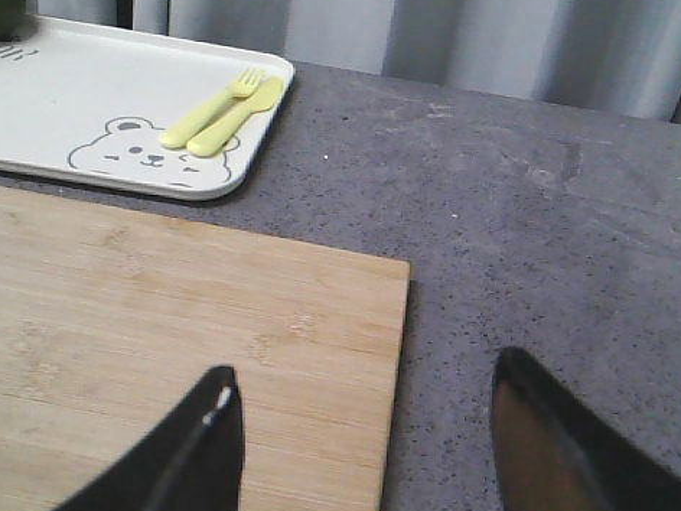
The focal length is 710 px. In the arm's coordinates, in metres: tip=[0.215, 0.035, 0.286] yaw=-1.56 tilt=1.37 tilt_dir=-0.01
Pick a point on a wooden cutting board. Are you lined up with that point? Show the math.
Wooden cutting board: pixel (64, 319)
Where the gripper would land, going straight down: below the image
Offset right in the image ≈ -0.138 m
Offset up in the image ≈ 0.194 m
Image right, in the arm's axes = (cos(yaw), sin(yaw)) = (cos(-1.56), sin(-1.56)) = (0.011, -1.000)
Image up, in the arm's axes = (-sin(yaw), cos(yaw)) = (1.000, 0.011)
Move = offset right * image right + offset up * image up = -0.138 * (0.011, -1.000) + 0.194 * (1.000, 0.011) = (0.192, 0.140) m
Target = tip + move = (0.215, 0.035) + (0.192, 0.140) = (0.407, 0.175) m
Distance to move = sqrt(0.192^2 + 0.140^2) = 0.238 m
Lined up (within 0.02 m)? 0.238 >= 0.02, so no
